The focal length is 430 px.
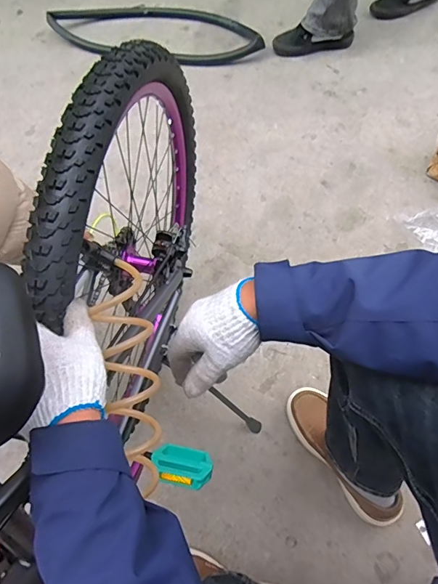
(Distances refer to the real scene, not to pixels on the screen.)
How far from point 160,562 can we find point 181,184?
0.76 meters

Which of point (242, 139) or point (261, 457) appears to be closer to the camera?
point (261, 457)

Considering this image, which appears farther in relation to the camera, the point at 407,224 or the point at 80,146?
the point at 407,224

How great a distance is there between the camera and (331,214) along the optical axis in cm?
113.0

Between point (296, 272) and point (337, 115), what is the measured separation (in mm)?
1045

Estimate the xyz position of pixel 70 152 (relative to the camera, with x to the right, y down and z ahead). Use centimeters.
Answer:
(-14.5, -13.7, 42.6)

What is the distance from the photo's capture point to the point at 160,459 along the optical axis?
0.67 m

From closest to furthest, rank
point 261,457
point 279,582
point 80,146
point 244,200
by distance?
point 80,146 < point 279,582 < point 261,457 < point 244,200

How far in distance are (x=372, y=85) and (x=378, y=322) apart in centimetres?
121.3

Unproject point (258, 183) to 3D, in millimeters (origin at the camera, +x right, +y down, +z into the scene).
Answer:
(109, -301, 1206)

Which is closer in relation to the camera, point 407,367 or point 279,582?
point 407,367

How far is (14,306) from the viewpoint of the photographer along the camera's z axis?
27.5 cm

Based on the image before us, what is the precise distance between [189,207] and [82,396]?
68.9cm

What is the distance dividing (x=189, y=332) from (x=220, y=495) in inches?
20.61

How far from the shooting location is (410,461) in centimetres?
44.2

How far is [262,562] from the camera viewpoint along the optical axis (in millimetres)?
788

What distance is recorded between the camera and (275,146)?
1249 millimetres

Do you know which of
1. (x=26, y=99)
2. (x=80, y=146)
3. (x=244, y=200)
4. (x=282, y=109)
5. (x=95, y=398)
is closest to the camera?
(x=95, y=398)

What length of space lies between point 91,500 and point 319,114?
1262mm

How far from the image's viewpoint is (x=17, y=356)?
269 millimetres

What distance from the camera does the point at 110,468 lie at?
0.34m

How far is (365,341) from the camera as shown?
1.242 feet

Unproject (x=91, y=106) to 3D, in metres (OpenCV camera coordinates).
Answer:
(-0.130, -0.189, 0.445)
